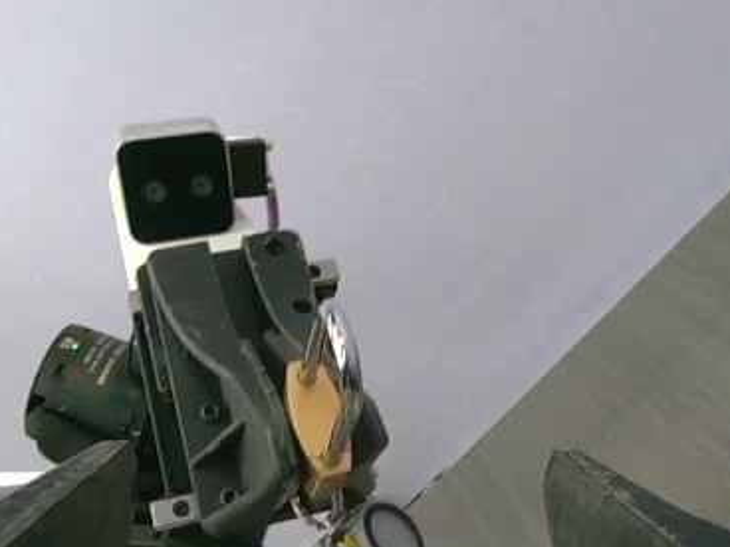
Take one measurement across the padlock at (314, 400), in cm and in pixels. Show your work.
Physical span ≈ 2.0 cm
Edges: (286, 400), (362, 400)
Span in the image = 362 - 286 = 76 px
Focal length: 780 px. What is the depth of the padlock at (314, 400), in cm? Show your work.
Depth = focal length * physical span / span in the image = 780 * 2.0 / 76 = 20.5 cm
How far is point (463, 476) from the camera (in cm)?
73.7
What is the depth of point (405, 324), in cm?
77.7
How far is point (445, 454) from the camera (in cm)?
84.0
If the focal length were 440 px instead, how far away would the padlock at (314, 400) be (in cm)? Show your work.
Depth = focal length * physical span / span in the image = 440 * 2.0 / 76 = 11.6 cm
